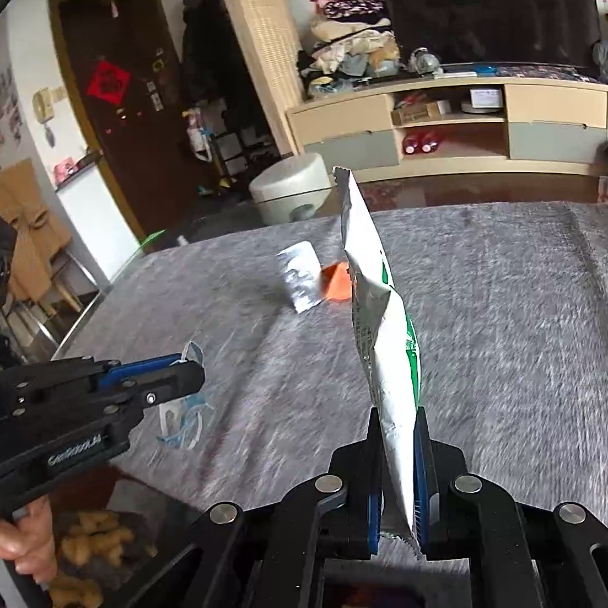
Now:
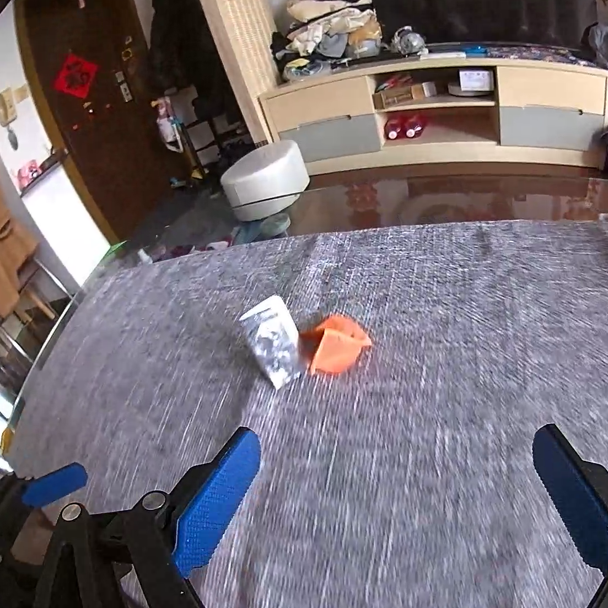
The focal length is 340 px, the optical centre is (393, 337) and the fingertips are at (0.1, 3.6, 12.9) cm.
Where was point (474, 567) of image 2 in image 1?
[440, 425]
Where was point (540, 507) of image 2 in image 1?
[494, 385]
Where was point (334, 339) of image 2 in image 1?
[346, 273]
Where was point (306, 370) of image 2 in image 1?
[324, 300]
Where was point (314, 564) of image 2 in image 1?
[313, 427]
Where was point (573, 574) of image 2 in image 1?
[524, 438]
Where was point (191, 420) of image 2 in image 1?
[227, 341]
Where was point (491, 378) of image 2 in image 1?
[461, 301]
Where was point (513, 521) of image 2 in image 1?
[472, 394]
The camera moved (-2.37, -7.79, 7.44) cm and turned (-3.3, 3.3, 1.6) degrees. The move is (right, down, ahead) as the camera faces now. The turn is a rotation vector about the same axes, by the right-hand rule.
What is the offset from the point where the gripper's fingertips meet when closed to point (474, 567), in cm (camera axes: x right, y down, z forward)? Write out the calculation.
Same point in image 1: (440, 425)
Lens distortion: too large to triangulate
Depth ≈ 14.8 cm
Right of the camera ≈ 4.4 cm
Down from the camera ≈ 12.4 cm
Offset = (right, down, depth) - fingertips = (4.4, 12.4, 14.8) - (0.1, 3.6, 12.9) = (4.3, 8.8, 1.9) cm
Between the fingers? no
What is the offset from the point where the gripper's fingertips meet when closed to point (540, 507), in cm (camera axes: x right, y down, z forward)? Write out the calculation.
Same point in image 1: (494, 385)
Lens distortion: too large to triangulate
Depth ≈ 16.2 cm
Right of the camera ≈ 8.4 cm
Down from the camera ≈ 9.7 cm
Offset = (right, down, depth) - fingertips = (8.4, 9.7, 16.2) - (0.1, 3.6, 12.9) = (8.3, 6.1, 3.3) cm
Between the fingers? no
